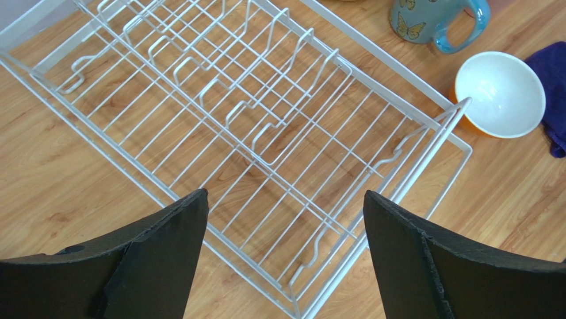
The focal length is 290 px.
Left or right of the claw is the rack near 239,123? left
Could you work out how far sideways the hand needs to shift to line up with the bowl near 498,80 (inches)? right by 11.5
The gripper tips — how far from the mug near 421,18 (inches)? 14.2
